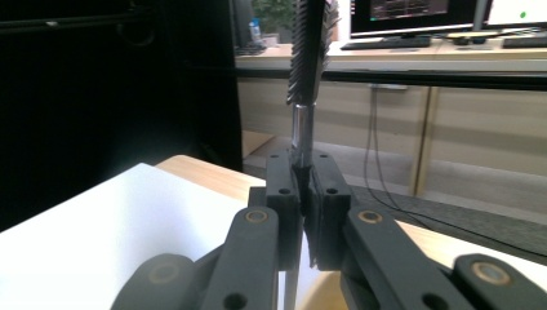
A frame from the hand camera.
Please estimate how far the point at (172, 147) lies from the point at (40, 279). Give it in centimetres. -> Just about 132.1 centimetres.
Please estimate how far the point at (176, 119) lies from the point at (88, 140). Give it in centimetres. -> Just about 48.3 centimetres.
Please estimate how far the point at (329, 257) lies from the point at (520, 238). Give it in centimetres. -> Just about 156.9 centimetres.
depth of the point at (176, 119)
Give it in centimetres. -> The depth is 163.2 centimetres.
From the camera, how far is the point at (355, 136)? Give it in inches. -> The camera is 59.6 inches from the point at (355, 136).
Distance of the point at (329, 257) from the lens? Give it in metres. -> 0.082 metres or so.
